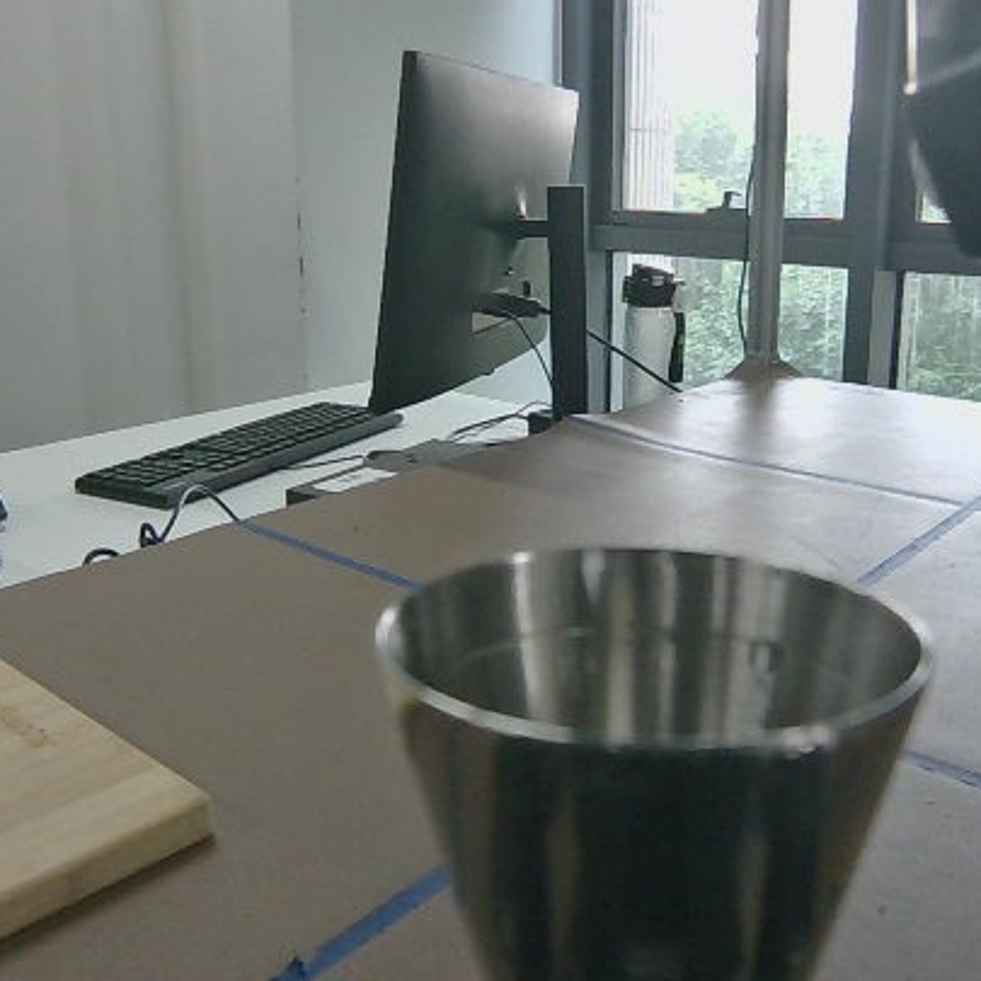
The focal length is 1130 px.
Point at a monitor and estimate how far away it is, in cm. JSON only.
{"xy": [483, 139], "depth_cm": 110.0}
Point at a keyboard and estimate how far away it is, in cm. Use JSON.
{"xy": [250, 449], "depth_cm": 134.7}
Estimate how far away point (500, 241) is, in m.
1.193
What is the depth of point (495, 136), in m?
1.126
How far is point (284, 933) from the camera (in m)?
0.390
